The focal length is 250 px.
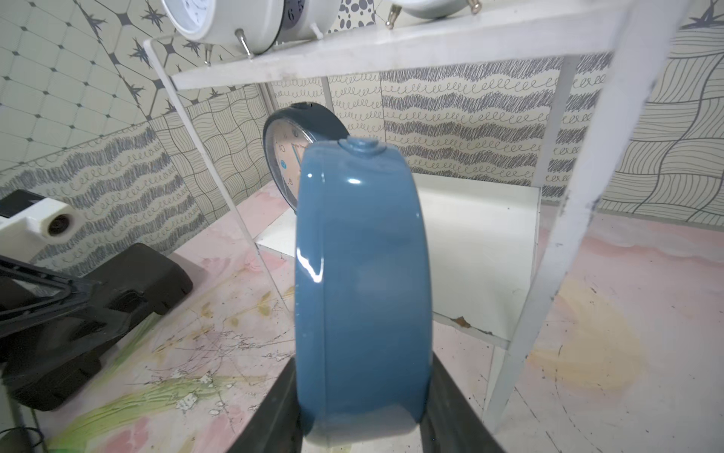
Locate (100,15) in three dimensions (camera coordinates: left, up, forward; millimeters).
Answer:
(486, 361, 476)

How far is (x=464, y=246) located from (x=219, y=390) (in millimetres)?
362

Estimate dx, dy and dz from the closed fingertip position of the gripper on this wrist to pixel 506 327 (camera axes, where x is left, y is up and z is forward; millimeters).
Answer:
(-105, -20, 86)

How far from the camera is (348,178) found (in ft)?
0.260

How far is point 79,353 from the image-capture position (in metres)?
0.219

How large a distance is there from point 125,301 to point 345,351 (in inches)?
21.54

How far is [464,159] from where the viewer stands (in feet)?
1.934

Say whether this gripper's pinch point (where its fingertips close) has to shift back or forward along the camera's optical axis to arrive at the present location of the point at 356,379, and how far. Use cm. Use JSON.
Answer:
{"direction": "back", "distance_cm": 2.6}

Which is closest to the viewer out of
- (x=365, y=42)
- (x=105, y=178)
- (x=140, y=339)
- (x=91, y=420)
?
(x=365, y=42)

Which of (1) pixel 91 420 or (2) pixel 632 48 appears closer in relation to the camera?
(2) pixel 632 48

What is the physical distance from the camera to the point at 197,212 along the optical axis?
0.692 metres

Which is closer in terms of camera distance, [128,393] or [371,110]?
[128,393]

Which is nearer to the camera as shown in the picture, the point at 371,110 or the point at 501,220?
the point at 501,220

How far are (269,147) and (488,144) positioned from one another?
464mm

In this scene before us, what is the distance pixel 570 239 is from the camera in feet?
0.368

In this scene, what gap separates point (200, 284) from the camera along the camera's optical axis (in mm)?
507

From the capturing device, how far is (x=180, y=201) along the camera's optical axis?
0.651 metres

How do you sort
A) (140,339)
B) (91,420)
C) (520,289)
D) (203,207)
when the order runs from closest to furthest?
(520,289), (91,420), (140,339), (203,207)

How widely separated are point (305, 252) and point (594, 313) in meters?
0.439

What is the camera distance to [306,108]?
242mm

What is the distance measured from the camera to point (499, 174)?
22.31 inches

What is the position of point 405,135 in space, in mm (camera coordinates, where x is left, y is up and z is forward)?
(-117, 200, 633)

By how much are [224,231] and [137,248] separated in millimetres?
169

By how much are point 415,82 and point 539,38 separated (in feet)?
1.717

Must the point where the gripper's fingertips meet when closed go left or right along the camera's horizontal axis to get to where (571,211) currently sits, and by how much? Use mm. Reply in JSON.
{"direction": "right", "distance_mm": 89}

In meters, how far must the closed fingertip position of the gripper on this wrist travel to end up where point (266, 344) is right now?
0.345

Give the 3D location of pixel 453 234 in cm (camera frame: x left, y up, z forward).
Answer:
(-9.8, -1.2, 26.1)
